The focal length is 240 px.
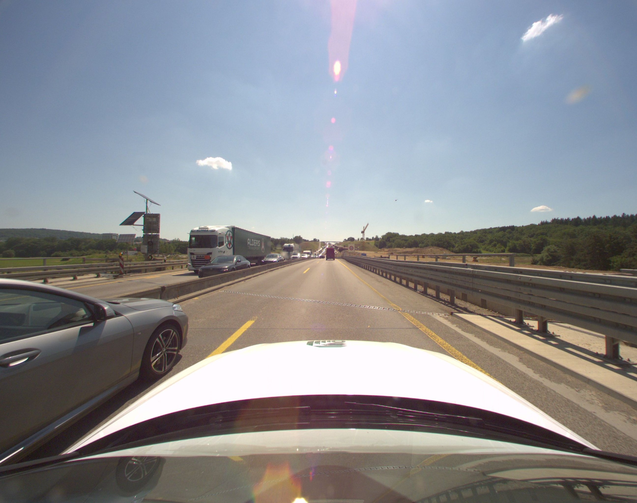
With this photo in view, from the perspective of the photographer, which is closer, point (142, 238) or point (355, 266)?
point (142, 238)

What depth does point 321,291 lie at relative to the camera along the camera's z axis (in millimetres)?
9232

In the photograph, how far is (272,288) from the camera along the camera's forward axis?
10.1 meters

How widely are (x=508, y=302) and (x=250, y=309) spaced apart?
5.85m

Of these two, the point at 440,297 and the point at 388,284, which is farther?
the point at 388,284

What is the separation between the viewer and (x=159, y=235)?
66.7 feet

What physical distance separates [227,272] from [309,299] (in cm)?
522

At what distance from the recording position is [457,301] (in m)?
7.44

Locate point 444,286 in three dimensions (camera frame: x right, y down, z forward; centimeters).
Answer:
(360, 107, 705)

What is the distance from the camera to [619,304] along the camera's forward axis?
284 cm

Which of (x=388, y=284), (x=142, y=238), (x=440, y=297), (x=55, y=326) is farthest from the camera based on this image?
(x=142, y=238)

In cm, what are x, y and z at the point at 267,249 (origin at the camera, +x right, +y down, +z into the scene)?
(-758, -6, 3271)

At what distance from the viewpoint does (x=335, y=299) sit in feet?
24.9

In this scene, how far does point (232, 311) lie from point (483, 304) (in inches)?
268

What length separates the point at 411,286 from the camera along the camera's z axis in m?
10.7

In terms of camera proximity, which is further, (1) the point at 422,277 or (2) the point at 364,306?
(1) the point at 422,277

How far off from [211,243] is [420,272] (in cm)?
1777

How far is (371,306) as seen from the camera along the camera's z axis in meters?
6.53

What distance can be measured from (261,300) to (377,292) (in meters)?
4.29

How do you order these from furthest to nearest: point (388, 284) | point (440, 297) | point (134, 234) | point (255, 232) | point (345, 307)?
point (255, 232) → point (134, 234) → point (388, 284) → point (440, 297) → point (345, 307)

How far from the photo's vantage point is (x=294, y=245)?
5719 cm

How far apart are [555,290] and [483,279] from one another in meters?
1.62

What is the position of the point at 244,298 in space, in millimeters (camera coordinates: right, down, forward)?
(-2599, 1591, 7927)
